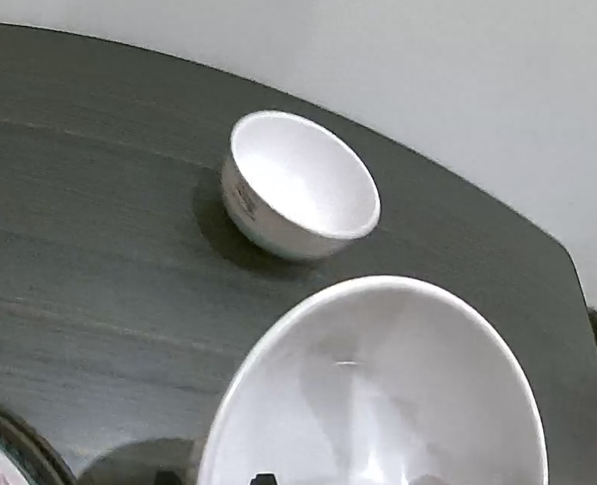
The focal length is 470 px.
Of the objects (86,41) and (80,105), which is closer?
(80,105)

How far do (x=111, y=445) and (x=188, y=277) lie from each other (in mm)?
117

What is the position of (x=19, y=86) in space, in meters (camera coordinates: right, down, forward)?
(-0.213, -0.140, 0.318)

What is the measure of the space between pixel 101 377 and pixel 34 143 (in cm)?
18.2

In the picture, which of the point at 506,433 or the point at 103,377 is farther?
the point at 103,377

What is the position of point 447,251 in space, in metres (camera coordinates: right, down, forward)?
(0.151, 0.003, 0.458)

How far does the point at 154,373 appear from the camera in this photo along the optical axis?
0.243 m

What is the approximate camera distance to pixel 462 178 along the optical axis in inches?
22.41

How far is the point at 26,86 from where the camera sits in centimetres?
32.1

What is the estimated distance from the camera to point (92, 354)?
0.232m

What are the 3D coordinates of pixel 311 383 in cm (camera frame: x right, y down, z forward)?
(0.5, 4.4, 14.3)

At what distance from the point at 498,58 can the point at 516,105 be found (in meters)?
0.067

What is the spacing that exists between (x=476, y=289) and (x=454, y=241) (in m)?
0.055

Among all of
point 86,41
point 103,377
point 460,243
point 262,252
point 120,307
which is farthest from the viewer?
point 460,243

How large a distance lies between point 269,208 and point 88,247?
11.3 centimetres

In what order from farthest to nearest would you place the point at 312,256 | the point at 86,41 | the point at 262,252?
the point at 86,41, the point at 262,252, the point at 312,256

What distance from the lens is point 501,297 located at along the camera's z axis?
472 mm

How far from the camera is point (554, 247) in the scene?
0.640 m

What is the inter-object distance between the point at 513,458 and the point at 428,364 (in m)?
0.044

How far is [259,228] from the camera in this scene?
0.988 ft

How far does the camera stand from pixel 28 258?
244 mm

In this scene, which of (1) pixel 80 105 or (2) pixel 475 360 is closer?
(2) pixel 475 360

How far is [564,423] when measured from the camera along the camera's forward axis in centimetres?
42.9
